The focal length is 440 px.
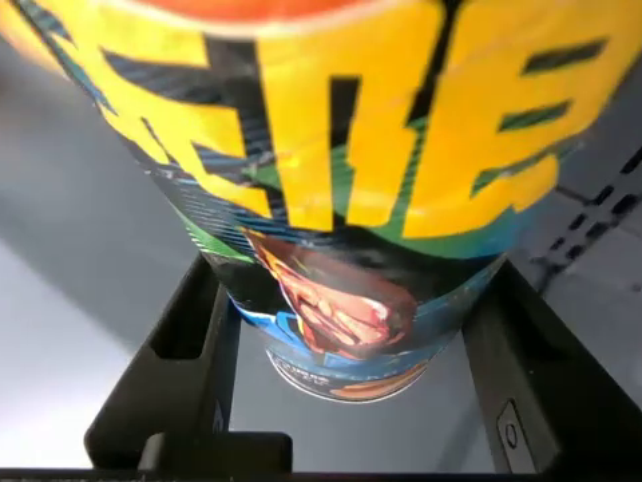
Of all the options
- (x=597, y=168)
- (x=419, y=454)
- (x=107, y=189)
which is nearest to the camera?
(x=597, y=168)

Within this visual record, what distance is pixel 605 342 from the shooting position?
24.4 centimetres

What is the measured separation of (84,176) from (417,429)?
0.898 ft

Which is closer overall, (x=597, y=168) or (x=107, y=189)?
(x=597, y=168)

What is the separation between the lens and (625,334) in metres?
0.241

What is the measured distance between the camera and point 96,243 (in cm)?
28.5

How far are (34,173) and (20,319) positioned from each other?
11.1cm

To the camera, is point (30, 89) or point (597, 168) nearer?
point (597, 168)

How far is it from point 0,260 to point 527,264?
32.9 cm

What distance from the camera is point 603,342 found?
24.4 centimetres

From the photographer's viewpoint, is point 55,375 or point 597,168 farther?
point 55,375

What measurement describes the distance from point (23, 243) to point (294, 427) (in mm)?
215

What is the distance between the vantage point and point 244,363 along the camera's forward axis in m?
0.248

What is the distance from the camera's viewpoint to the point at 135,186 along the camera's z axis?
302mm

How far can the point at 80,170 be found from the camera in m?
0.312

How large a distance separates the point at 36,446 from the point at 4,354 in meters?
0.060

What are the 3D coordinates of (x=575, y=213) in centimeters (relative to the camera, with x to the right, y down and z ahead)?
(11.5, -1.3, 19.8)

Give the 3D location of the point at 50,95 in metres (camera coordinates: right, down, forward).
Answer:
(-0.218, -0.117, 0.348)

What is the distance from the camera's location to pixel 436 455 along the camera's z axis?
0.733 feet

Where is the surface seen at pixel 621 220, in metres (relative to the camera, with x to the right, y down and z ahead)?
(0.128, -0.009, 0.186)

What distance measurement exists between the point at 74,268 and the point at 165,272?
61 millimetres

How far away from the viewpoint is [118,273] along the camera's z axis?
0.274 meters

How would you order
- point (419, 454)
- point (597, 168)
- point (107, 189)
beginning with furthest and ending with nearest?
1. point (107, 189)
2. point (419, 454)
3. point (597, 168)
